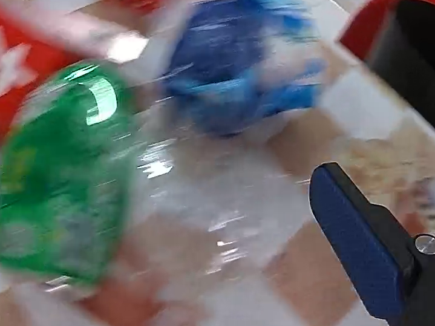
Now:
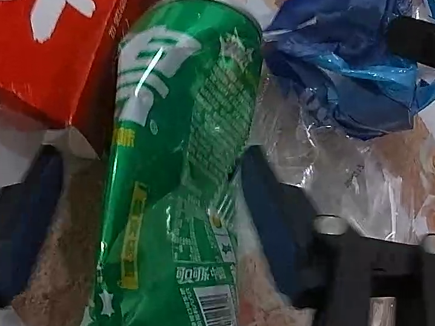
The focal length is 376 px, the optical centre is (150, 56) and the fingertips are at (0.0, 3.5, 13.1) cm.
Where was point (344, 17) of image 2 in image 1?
[201, 53]
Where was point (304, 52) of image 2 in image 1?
[178, 84]
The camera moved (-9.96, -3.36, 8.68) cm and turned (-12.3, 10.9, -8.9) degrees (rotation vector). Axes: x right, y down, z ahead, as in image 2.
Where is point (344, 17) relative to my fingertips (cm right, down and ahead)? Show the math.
Same point in image 1: (201, 53)
Lens distortion: too large to triangulate
Depth by eye ≈ 15.1 cm
Right of the camera ≈ 8.7 cm
Down from the camera ≈ -1.7 cm
Offset = (right, down, depth) - fingertips = (8.7, -1.7, 15.1) - (0.0, 3.5, 13.1) = (8.7, -5.2, 2.0) cm
Is that point where the fingertips would close? no
